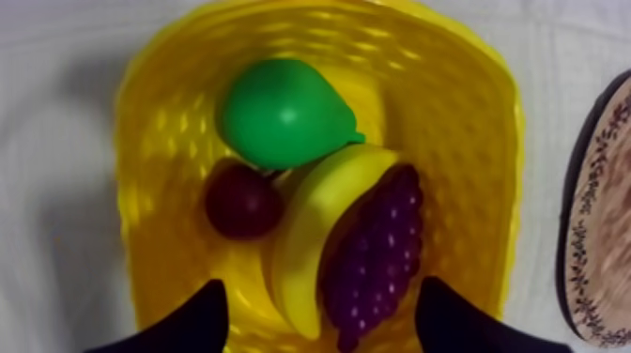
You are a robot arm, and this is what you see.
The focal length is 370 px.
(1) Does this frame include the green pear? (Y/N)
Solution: Y
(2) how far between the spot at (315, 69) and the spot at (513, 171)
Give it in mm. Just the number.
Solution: 125
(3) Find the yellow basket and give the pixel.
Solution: (475, 88)
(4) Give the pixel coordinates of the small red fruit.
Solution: (242, 201)
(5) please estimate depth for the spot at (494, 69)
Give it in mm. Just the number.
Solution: 152
